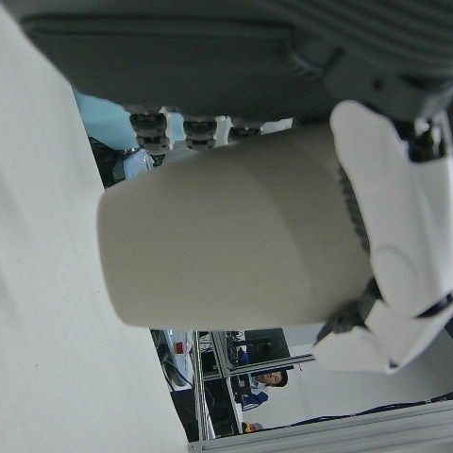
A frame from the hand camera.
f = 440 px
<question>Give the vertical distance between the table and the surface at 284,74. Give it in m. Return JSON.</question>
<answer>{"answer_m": 0.173}</answer>
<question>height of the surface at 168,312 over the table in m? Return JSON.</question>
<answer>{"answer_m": 0.134}</answer>
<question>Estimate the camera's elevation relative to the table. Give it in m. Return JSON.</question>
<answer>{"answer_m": 0.159}</answer>
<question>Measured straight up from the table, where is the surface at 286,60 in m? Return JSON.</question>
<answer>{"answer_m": 0.173}</answer>
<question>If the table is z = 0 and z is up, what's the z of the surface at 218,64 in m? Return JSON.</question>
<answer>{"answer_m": 0.161}</answer>
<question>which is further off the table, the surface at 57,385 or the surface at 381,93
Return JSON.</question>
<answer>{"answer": "surface at 381,93"}</answer>
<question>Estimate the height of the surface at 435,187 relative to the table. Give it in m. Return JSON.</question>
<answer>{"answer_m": 0.195}</answer>
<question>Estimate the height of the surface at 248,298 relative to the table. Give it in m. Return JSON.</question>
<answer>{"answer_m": 0.158}</answer>
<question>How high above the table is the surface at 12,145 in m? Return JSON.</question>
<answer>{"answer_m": 0.000}</answer>
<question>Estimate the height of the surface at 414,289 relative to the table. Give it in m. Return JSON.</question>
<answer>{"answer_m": 0.190}</answer>
